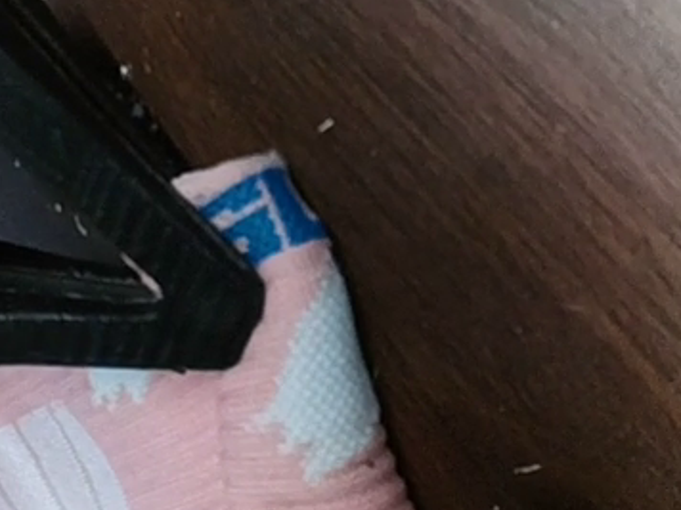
Input: At what distance from the camera does the surface at (90, 476) appear?
Output: About 13.2 centimeters.
Input: In this picture, how far from the camera is the surface at (473, 29)?
Output: About 9.0 centimeters.
Input: How far into the scene is the surface at (127, 484), counting from the camera?
Output: About 12.7 centimeters.
Input: camera to the surface at (69, 354) distance pls
Output: About 9.1 centimeters.
Input: how far away is the surface at (571, 94) from the camera in this shot
Output: About 8.5 centimeters.
Input: Work out how far the surface at (525, 325) is from the camera's viewpoint.
Output: About 9.3 centimeters.
